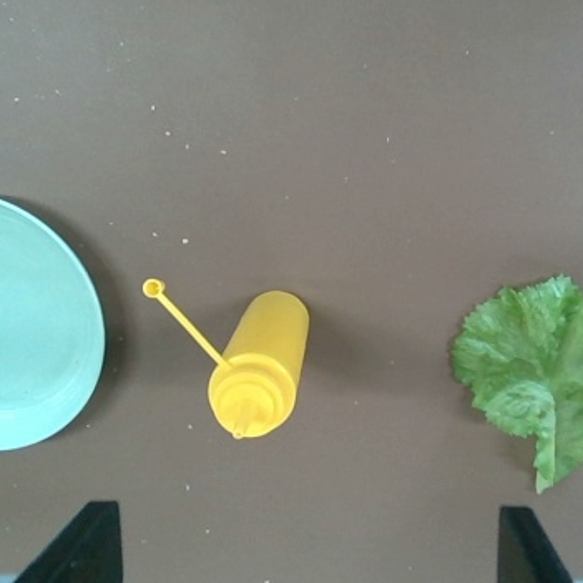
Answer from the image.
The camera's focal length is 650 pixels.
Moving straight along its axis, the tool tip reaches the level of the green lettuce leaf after 0.308 m.
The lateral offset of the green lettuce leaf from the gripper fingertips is 0.146 m right.
